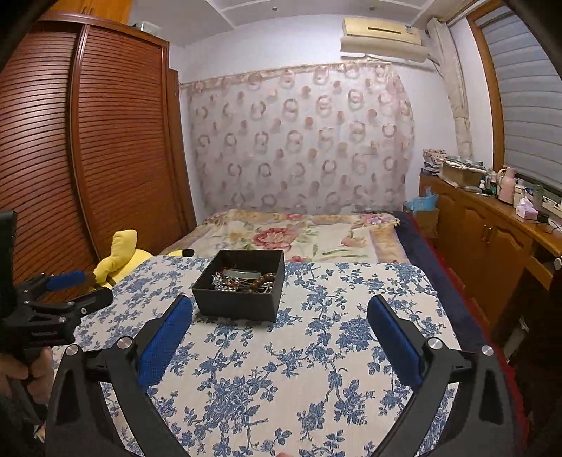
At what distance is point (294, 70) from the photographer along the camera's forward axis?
1.64 metres

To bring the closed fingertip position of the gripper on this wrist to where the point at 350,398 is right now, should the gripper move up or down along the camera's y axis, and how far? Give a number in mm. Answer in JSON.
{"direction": "down", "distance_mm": 142}

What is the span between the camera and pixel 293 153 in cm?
200.3

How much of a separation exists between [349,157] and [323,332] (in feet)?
6.45

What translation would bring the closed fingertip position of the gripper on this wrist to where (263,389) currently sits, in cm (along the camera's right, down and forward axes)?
(-2.0, 14.1, 7.7)

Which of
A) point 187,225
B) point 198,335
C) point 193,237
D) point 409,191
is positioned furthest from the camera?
point 409,191

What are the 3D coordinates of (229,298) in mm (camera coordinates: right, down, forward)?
(-73, 90, 300)

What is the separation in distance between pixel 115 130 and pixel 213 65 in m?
1.65

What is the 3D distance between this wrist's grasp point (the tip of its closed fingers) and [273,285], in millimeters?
179

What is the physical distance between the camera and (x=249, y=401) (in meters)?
0.19

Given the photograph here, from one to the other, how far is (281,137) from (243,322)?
197.8 cm

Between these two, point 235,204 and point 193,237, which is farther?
point 235,204

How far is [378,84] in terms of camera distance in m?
1.54

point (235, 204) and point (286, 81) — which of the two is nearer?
point (286, 81)

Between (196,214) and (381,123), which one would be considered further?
(196,214)

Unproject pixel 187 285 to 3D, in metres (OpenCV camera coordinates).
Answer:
(-0.189, 0.099, 0.408)

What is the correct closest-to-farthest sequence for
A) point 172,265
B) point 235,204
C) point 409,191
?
point 172,265
point 409,191
point 235,204

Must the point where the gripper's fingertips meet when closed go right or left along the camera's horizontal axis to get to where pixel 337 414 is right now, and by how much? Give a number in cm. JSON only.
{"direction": "right", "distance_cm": 6.0}

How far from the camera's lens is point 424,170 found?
176.6 cm

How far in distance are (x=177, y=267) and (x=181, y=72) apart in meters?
2.53

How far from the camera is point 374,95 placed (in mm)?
1594

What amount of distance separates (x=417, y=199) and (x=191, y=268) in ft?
5.84

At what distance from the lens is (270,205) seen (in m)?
2.26

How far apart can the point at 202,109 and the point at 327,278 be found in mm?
2299

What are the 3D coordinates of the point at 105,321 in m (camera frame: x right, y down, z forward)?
(-0.342, 0.166, 0.296)

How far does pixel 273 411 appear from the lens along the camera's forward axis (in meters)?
0.18

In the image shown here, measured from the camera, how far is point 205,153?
212.5 centimetres
